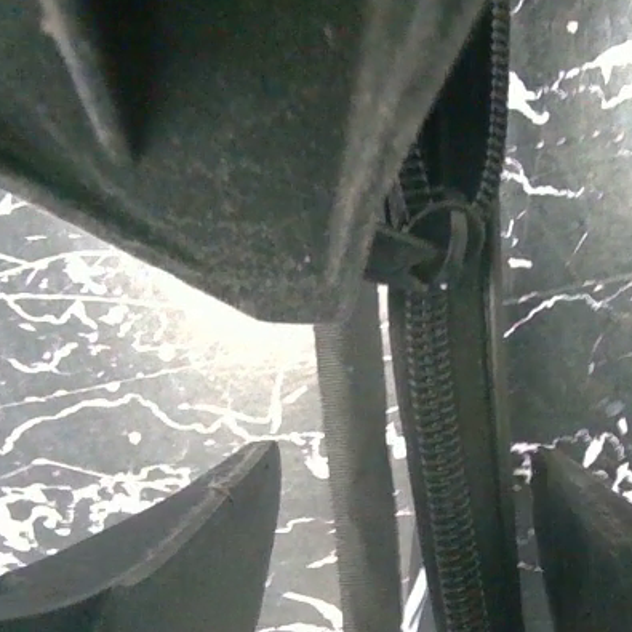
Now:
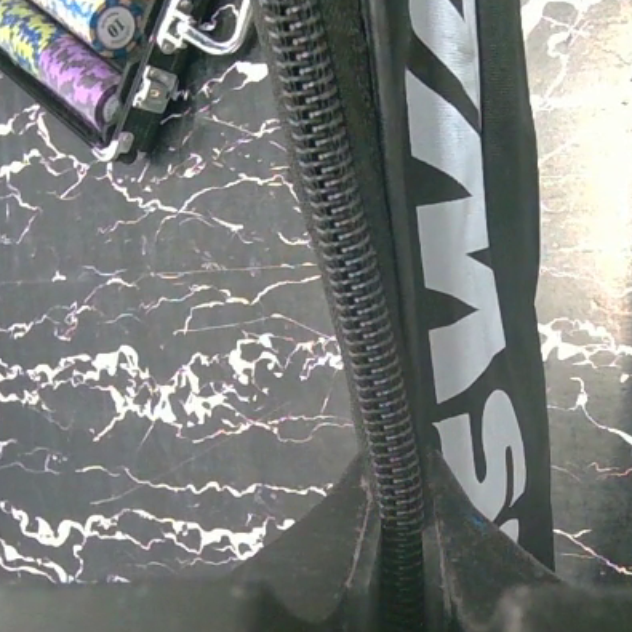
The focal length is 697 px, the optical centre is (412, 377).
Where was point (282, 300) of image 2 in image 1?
[42, 441]
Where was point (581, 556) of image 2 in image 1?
out of view
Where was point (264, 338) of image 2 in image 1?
[33, 491]
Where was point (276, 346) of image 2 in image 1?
[51, 498]
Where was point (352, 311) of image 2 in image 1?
moved
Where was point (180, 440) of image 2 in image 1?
out of view
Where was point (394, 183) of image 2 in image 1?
moved
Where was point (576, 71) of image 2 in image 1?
hidden
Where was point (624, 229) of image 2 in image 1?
hidden
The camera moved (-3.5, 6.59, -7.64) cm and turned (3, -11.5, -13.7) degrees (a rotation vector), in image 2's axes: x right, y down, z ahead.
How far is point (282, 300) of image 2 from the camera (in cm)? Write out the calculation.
Match in image 1: (42, 441)
Lens distortion: small
Without the rotation = (42, 441) rotated by (-3, 11.5, 13.7) degrees = (196, 404)
Disparity in y = 404 - 300 = 104 px
Pixels from centre = 404 - 377 = 27 px
Depth = (focal length * move down - pixels from centre * move ahead) / disparity = (697 * 6.59 - 27 * (-7.64)) / 104 = (4593.23 - (-206.28)) / 104 = 4799.51 / 104 = 46.1 cm
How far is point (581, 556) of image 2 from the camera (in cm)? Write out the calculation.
Match in image 1: out of view, so can't triangulate
Depth: about 38.5 cm
